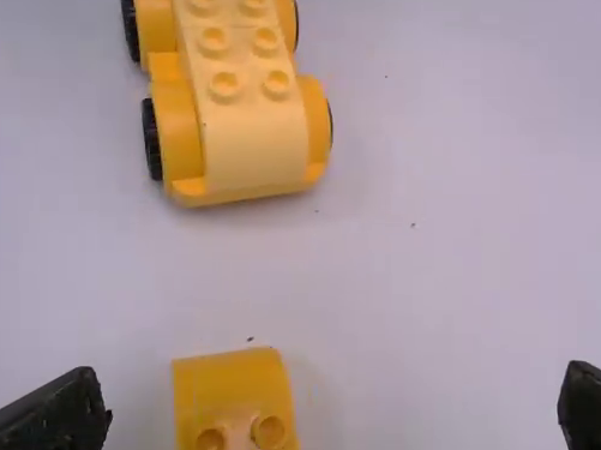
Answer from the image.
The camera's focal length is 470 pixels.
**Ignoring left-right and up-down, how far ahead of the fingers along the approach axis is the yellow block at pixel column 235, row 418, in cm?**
1.7 cm

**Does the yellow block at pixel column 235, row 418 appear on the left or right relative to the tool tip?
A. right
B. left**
B

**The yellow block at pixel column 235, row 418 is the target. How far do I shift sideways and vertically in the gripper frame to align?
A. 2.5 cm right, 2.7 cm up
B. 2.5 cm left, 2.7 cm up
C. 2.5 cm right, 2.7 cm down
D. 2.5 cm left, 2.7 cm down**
D

